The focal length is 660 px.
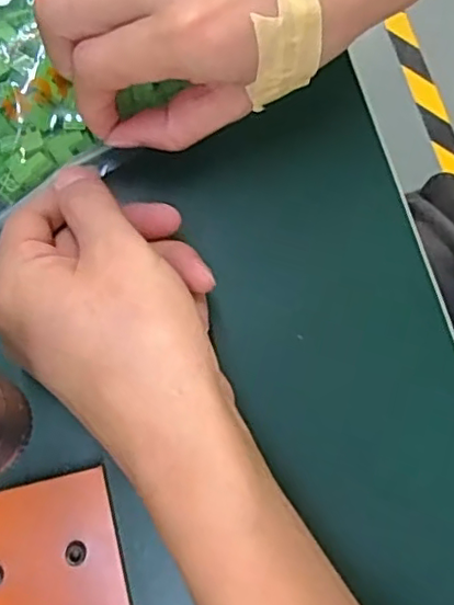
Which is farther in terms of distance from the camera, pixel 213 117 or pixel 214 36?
pixel 213 117

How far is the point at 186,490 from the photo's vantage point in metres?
0.226

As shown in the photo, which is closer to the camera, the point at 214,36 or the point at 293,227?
the point at 214,36

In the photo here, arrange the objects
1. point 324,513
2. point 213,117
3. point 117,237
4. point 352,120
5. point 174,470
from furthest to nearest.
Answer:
point 352,120, point 324,513, point 213,117, point 117,237, point 174,470

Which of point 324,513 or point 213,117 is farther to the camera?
point 324,513

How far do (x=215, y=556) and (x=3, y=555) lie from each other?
109 millimetres

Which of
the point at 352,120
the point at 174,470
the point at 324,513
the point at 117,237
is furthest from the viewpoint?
the point at 352,120

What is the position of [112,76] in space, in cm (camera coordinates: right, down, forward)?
(-4.5, -8.9, 24.8)

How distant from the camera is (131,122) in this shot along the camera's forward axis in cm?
28.5

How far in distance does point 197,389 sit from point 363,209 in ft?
0.510

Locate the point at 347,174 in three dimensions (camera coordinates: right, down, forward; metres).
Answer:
(0.061, -0.066, 0.342)

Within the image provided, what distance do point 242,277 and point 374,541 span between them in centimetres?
12.5

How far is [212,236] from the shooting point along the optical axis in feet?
1.077

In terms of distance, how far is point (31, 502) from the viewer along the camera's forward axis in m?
0.287

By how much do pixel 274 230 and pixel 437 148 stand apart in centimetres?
93.1

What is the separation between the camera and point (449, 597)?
0.312m

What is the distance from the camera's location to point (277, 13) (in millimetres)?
242

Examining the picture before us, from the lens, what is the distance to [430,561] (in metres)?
0.313

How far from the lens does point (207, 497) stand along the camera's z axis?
22.5 centimetres

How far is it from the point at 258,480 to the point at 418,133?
1044 mm

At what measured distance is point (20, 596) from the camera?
284 millimetres

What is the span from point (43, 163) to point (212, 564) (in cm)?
17.9

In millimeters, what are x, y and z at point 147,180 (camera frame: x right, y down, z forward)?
(-40, -62, 326)
